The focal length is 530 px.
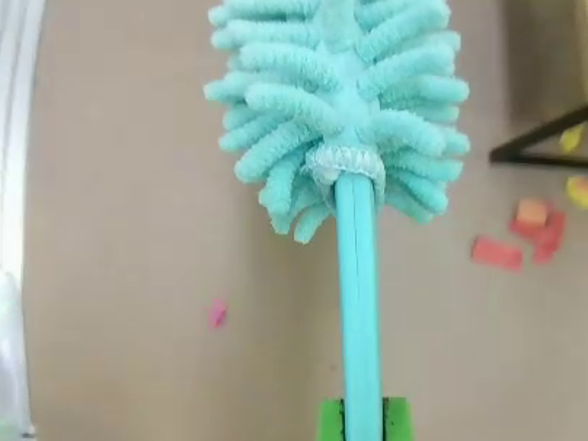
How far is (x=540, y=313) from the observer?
42.2 cm

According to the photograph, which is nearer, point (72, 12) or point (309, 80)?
point (309, 80)

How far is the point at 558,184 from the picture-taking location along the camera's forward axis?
0.430m

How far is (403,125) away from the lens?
0.128m

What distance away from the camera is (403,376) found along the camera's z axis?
415 millimetres

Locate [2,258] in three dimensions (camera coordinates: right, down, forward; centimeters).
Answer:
(-33.6, 3.6, 53.9)

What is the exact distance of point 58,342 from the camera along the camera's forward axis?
40.6 cm

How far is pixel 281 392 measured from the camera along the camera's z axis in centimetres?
41.1

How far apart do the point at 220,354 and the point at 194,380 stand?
31 mm

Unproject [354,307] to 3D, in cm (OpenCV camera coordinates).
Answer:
(1.4, 2.1, 12.3)

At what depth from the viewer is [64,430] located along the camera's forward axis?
40.1 centimetres

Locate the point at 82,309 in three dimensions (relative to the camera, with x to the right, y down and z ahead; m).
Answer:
(-0.177, 0.070, 0.409)

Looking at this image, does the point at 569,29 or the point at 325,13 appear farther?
the point at 569,29

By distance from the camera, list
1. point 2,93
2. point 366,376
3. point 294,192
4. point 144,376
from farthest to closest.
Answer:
point 2,93, point 144,376, point 294,192, point 366,376

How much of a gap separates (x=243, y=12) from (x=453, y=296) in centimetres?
33.8

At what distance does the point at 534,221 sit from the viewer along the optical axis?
1.391 ft

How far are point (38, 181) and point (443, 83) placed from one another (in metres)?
0.380

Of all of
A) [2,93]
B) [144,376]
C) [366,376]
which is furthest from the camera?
[2,93]

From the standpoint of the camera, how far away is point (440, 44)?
13.4 cm

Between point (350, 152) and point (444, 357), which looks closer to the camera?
point (350, 152)

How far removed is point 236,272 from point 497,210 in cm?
22.5

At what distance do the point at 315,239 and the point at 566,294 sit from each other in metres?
0.233

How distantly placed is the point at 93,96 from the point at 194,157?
0.106 m
